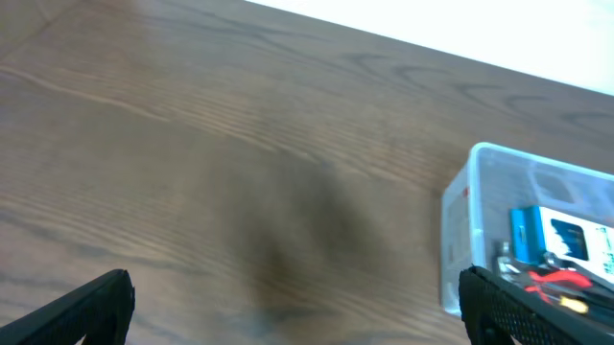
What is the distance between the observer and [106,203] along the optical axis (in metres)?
0.37

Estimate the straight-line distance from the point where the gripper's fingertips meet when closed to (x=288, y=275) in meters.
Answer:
0.27

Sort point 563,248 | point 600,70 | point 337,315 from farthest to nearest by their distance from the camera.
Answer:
point 600,70 → point 563,248 → point 337,315

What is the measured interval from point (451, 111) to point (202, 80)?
0.41 m

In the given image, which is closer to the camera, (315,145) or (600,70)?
(315,145)

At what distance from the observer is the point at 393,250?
1.245 ft

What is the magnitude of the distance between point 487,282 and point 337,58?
0.54 meters

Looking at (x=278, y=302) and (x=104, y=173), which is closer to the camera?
(x=278, y=302)

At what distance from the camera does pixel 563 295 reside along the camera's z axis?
1.163 ft

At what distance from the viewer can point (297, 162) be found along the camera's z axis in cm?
43.2

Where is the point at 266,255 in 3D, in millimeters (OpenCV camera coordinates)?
(-49, 94, 358)

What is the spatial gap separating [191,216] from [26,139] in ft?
0.82

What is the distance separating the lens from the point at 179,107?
46.1 centimetres

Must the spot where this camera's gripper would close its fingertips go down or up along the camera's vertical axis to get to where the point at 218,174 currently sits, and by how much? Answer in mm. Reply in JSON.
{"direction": "up", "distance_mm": 32}

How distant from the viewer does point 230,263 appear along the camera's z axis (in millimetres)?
349

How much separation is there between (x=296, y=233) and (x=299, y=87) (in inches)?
9.97

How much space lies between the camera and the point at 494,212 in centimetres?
42.5

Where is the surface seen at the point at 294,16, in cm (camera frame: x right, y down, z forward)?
(-3.0, -31.4, 62.0)

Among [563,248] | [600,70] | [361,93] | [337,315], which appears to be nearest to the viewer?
[337,315]

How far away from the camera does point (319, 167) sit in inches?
17.02

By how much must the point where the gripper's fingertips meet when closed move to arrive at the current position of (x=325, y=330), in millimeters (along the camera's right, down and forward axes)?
(19, 130, 228)

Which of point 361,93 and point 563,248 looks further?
point 361,93

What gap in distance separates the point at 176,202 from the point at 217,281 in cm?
11.1

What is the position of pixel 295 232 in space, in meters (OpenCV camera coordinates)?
(-0.017, 0.071, 0.378)

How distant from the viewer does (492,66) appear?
611 millimetres

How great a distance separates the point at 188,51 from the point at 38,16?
25.6 cm

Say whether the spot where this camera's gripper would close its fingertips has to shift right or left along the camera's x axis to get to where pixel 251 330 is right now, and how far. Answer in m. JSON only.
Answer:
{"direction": "left", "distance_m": 0.057}
